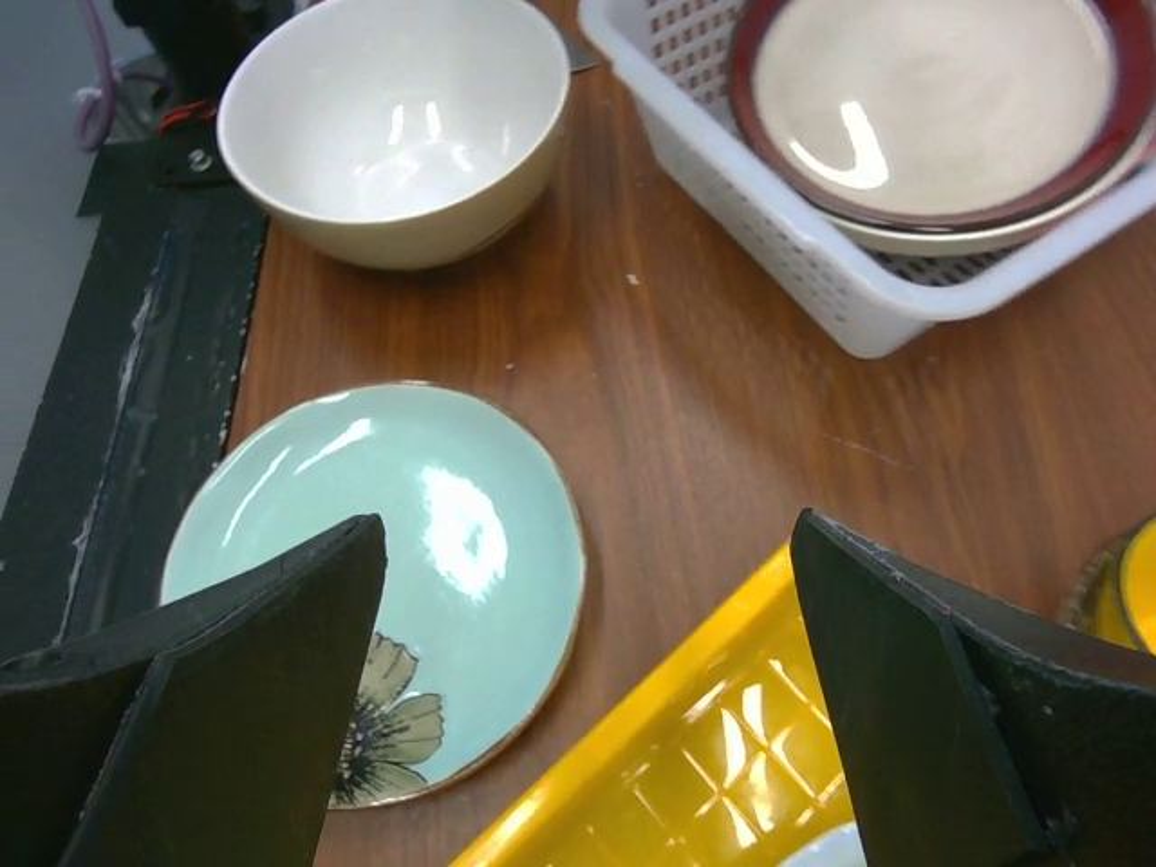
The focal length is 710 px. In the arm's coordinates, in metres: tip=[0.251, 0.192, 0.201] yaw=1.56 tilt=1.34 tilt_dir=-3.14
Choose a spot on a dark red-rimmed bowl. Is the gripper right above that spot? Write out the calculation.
Dark red-rimmed bowl: at (1093, 163)
Going straight down, the gripper lands at: (614, 673)
Error right in the picture ≈ 0.225 m
Error up in the picture ≈ 0.207 m
Picture right, in the arm's axes = (cos(yaw), sin(yaw)) = (cos(1.56), sin(1.56)) = (0.011, 1.000)
Picture up, in the arm's axes = (-sin(yaw), cos(yaw)) = (-1.000, 0.011)
Move = error right × picture right + error up × picture up = 0.225 × (0.011, 1.000) + 0.207 × (-1.000, 0.011) = (-0.205, 0.227) m
Target = tip + move = (0.251, 0.192) + (-0.205, 0.227) = (0.046, 0.419) m
Distance to move = √((-0.205)² + 0.227²) = 0.306 m
Lined up (within 0.02 m)? 0.306 ≥ 0.02, so no
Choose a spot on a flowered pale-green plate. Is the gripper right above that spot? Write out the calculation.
Flowered pale-green plate: at (466, 492)
Going straight down, the gripper lands at: (614, 673)
Error right in the picture ≈ -0.071 m
Error up in the picture ≈ 0.084 m
Picture right, in the arm's axes = (cos(yaw), sin(yaw)) = (cos(1.56), sin(1.56)) = (0.011, 1.000)
Picture up, in the arm's axes = (-sin(yaw), cos(yaw)) = (-1.000, 0.011)
Move = error right × picture right + error up × picture up = -0.071 × (0.011, 1.000) + 0.084 × (-1.000, 0.011) = (-0.085, -0.070) m
Target = tip + move = (0.251, 0.192) + (-0.085, -0.070) = (0.166, 0.122) m
Distance to move = √((-0.085)² + (-0.070)²) = 0.110 m
Lined up (within 0.02 m)? 0.110 ≥ 0.02, so no
